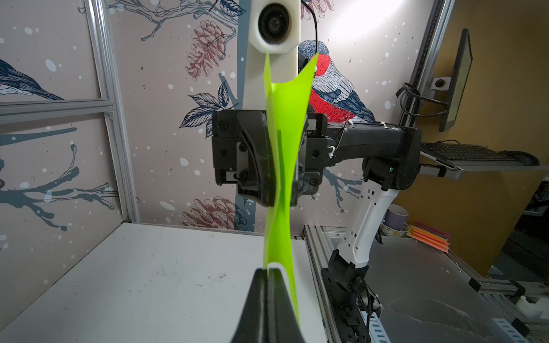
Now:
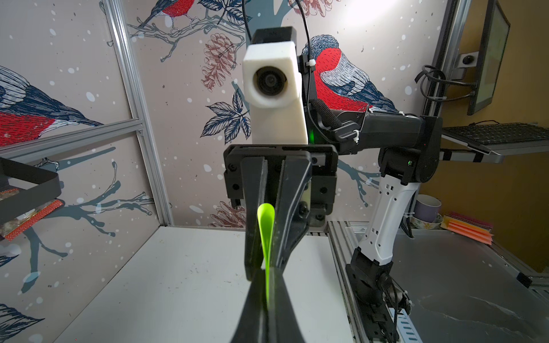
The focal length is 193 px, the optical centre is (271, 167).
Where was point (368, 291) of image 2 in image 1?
[343, 294]
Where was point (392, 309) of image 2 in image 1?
[364, 313]
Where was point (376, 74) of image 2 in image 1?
[360, 86]
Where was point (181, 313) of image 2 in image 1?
[143, 319]
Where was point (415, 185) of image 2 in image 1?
[394, 192]
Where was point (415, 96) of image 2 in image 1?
[392, 111]
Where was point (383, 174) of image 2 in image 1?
[365, 179]
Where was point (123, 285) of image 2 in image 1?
[72, 288]
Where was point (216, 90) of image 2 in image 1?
[201, 80]
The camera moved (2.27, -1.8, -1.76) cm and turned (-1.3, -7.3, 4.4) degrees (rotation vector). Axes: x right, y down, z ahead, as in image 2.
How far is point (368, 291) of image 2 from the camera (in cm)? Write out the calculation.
Match in image 1: (343, 294)
Lens distortion: small, but non-square pixels can throw off triangulation
Depth by eye ~ 49.3 cm
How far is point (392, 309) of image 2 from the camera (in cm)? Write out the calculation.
Match in image 1: (364, 313)
Lens distortion: small, but non-square pixels can throw off triangulation
Depth by eye ~ 49.8 cm
